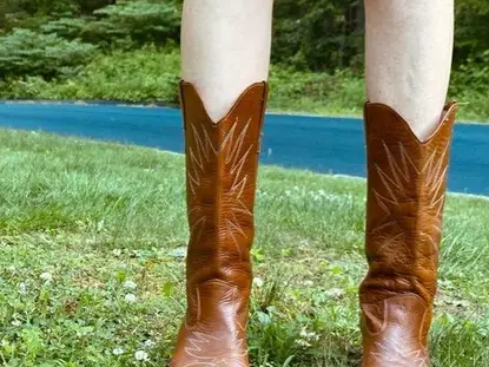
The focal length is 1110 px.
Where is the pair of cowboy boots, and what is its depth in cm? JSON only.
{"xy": [387, 256], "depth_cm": 132.4}
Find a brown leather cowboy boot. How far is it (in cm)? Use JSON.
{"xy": [217, 251], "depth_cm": 132.6}
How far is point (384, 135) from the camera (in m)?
1.295
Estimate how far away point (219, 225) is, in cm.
132.0
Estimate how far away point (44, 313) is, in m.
1.443
